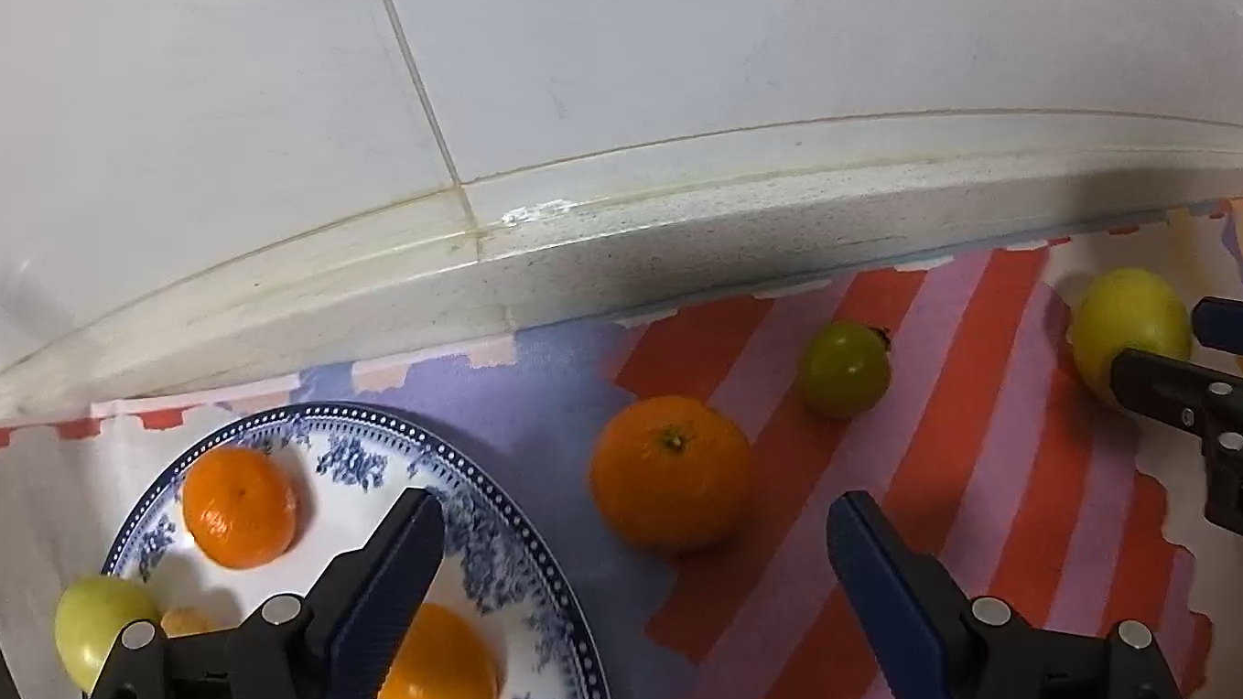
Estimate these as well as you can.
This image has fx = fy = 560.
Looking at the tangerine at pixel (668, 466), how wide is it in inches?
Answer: 1.6
